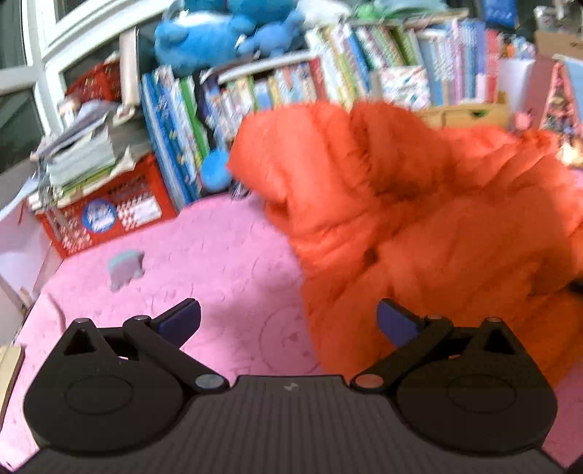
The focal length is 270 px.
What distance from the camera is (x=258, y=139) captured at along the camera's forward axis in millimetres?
230

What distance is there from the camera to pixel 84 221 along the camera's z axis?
1.594ft

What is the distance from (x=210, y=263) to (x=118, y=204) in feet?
0.998

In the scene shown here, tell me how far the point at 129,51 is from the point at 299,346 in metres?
0.551

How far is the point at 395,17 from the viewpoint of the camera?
44.1cm

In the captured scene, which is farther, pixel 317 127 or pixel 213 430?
pixel 317 127

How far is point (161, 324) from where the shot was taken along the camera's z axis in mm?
95

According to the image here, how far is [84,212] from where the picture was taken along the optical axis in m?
0.476

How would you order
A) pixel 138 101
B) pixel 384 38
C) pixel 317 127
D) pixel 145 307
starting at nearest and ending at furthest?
pixel 317 127 < pixel 145 307 < pixel 138 101 < pixel 384 38

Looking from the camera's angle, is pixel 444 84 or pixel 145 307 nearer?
pixel 145 307

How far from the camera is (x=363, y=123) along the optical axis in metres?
0.210

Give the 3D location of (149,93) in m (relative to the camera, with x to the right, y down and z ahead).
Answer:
(-0.262, -0.264, 0.405)

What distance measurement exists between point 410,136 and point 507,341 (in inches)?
8.05

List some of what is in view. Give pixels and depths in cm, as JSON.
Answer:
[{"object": "orange puffy jacket", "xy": [418, 218], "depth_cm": 22.9}]

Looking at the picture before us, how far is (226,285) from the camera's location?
1.008 feet

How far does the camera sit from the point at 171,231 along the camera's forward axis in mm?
463

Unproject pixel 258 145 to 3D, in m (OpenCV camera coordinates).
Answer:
(-0.028, -0.079, 0.229)

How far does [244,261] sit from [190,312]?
0.220 meters
